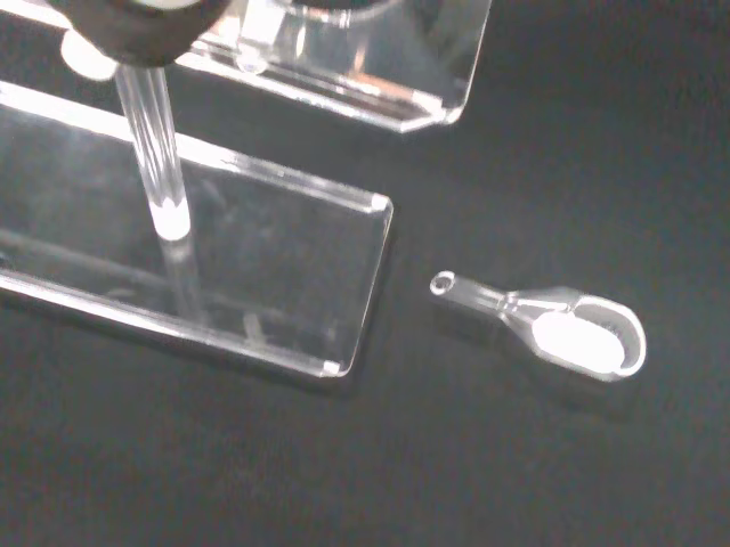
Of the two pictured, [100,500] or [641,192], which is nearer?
[100,500]

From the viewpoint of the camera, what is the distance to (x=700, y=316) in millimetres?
365

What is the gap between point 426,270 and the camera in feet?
1.148

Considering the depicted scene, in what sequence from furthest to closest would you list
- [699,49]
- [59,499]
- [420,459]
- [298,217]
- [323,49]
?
1. [699,49]
2. [298,217]
3. [420,459]
4. [59,499]
5. [323,49]

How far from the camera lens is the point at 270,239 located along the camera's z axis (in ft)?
1.119

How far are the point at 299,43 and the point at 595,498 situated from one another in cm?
25.0

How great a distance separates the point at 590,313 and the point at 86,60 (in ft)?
0.822

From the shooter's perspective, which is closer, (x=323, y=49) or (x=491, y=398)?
(x=323, y=49)

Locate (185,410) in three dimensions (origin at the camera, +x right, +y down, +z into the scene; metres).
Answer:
(-0.079, 0.059, 0.304)

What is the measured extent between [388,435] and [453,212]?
0.403 feet

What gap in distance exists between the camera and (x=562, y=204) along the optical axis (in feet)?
1.241

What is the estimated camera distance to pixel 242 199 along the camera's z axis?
0.347 metres

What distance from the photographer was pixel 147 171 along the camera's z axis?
27.9cm

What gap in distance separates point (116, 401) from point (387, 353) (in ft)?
0.398

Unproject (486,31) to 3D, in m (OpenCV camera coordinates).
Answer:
(0.071, -0.146, 0.419)

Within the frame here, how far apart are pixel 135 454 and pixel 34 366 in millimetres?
58

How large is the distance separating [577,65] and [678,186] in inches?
3.66

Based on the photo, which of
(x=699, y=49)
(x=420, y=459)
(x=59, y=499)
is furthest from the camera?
(x=699, y=49)

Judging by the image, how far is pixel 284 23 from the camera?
163 millimetres

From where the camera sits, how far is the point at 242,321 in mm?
323

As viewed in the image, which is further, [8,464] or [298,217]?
[298,217]

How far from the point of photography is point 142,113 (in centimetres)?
24.5

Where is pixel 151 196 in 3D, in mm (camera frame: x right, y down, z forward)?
(-92, -33, 297)
